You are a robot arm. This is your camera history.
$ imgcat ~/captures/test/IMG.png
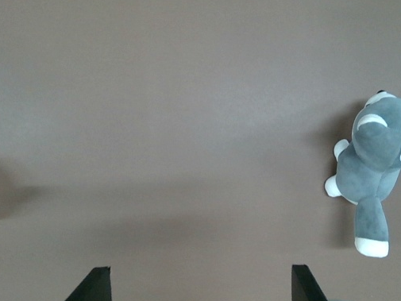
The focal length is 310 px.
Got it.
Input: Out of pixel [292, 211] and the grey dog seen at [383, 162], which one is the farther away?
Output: It's pixel [292, 211].
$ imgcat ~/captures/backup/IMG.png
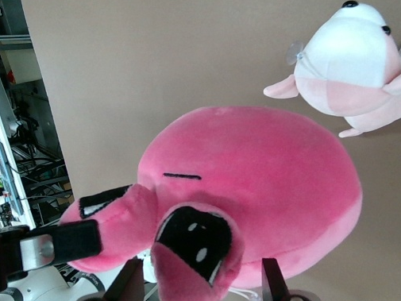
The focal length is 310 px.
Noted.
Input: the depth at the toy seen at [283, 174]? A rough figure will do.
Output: Roughly 18 centimeters.
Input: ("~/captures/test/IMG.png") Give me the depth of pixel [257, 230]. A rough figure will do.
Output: Somewhere near 59 centimeters.
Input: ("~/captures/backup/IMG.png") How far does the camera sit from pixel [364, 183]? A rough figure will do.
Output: The camera is 46 centimeters from pixel [364, 183].
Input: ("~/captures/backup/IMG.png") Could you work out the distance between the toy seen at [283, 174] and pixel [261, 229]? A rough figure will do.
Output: Around 4 centimeters.
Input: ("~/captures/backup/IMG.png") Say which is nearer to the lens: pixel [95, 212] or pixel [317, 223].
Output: That's pixel [317, 223].
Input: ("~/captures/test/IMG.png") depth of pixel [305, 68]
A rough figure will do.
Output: Roughly 58 centimeters from the viewpoint.
